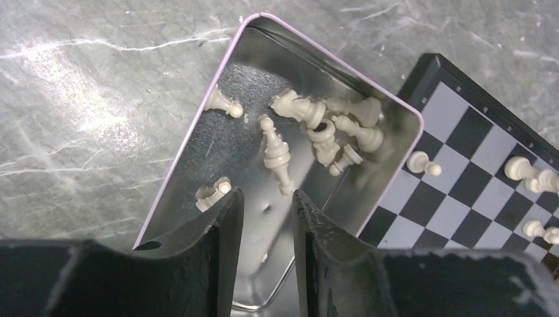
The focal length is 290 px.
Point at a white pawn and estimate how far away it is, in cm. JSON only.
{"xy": [369, 135], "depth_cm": 18.9}
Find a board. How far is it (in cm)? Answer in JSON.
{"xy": [467, 208], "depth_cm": 23.5}
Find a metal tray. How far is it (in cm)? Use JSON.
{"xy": [274, 61], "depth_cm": 17.4}
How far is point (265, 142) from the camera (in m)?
0.189
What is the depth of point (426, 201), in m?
0.222
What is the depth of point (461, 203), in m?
0.231
